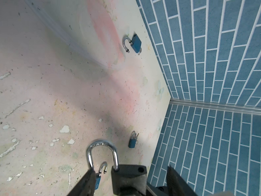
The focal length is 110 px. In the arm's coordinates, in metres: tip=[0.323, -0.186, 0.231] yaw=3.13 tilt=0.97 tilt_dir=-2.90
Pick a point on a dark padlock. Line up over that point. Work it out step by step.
Dark padlock: pixel (129, 177)
Spot straight below the gripper: (129, 173)
Error right in the image ≈ -0.001 m
Error up in the image ≈ -0.004 m
Image right, in the arm's axes = (cos(yaw), sin(yaw)) = (cos(3.13), sin(3.13)) = (-1.000, 0.012)
Image up, in the arm's axes = (-sin(yaw), cos(yaw)) = (-0.012, -1.000)
Move = error right × image right + error up × image up = -0.001 × (-1.000, 0.012) + (-0.004) × (-0.012, -1.000) = (0.001, 0.004) m
New position = tip + move = (0.323, -0.186) + (0.001, 0.004) = (0.324, -0.182) m
Length of the move = √(0.001² + 0.004²) = 0.004 m
Lined up already (within 0.02 m)? 0.004 < 0.02, so yes
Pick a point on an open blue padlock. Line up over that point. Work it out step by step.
Open blue padlock: pixel (136, 43)
Spot straight below the gripper: (129, 173)
Error right in the image ≈ 0.317 m
Error up in the image ≈ 0.185 m
Image right, in the arm's axes = (cos(yaw), sin(yaw)) = (cos(3.13), sin(3.13)) = (-1.000, 0.012)
Image up, in the arm's axes = (-sin(yaw), cos(yaw)) = (-0.012, -1.000)
Move = error right × image right + error up × image up = 0.317 × (-1.000, 0.012) + 0.185 × (-0.012, -1.000) = (-0.319, -0.181) m
New position = tip + move = (0.323, -0.186) + (-0.319, -0.181) = (0.004, -0.367) m
Length of the move = √((-0.319)² + (-0.181)²) = 0.367 m
Lined up already (within 0.02 m)? 0.367 ≥ 0.02, so no
